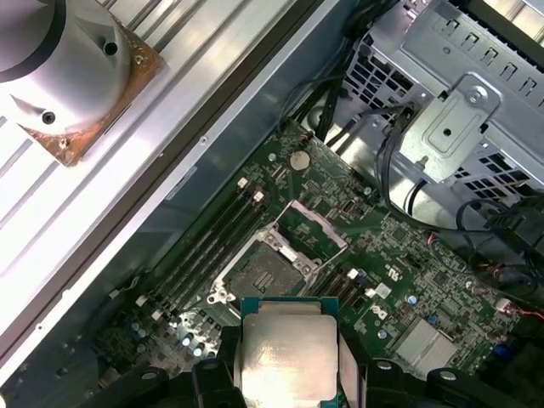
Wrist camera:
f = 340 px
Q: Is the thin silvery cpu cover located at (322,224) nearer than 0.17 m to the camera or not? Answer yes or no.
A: No.
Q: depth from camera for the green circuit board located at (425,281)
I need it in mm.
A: Looks like 330 mm.
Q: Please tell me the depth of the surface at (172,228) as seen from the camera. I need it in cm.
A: Around 29.5 cm.
